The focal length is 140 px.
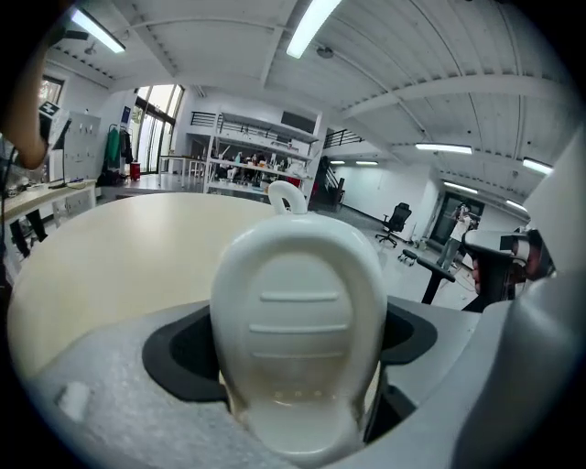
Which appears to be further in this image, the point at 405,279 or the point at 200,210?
the point at 405,279

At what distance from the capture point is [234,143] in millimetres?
2149

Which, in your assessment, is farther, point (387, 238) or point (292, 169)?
point (387, 238)

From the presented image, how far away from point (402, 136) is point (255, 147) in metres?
3.490

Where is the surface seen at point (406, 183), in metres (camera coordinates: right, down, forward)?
(3.720, -1.536, 3.720)

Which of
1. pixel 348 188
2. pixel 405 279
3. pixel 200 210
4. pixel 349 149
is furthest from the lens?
pixel 348 188

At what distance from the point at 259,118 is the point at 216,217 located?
2.240m

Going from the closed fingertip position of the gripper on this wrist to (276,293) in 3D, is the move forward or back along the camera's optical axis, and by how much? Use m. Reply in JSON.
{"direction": "back", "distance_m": 0.025}

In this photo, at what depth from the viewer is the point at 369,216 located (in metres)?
5.056

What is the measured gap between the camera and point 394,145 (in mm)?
3114

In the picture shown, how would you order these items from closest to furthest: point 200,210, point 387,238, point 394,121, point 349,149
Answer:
1. point 200,210
2. point 394,121
3. point 387,238
4. point 349,149

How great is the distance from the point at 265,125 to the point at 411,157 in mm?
4221

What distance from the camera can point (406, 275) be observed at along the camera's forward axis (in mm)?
1880

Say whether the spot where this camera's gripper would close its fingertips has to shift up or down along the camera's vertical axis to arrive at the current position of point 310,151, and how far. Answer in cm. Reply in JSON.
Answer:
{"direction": "up", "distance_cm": 167.3}

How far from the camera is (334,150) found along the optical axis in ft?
17.692

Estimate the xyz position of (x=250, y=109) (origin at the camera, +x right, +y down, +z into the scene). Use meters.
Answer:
(-1.968, -5.389, 4.833)

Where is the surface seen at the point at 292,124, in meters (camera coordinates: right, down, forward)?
(-0.093, -5.223, 5.820)

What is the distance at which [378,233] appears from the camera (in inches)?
151.12

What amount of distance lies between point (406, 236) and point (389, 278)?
3.004m

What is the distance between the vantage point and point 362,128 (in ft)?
9.238

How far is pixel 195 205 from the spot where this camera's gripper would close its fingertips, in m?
0.675

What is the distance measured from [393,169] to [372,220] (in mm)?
2029

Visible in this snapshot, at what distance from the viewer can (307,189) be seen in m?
2.917

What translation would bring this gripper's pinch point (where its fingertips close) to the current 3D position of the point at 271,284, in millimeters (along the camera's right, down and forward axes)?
(-23, -18, -24)

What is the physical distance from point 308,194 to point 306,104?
1.960 m

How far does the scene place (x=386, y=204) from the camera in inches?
172.52

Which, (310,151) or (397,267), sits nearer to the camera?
(397,267)
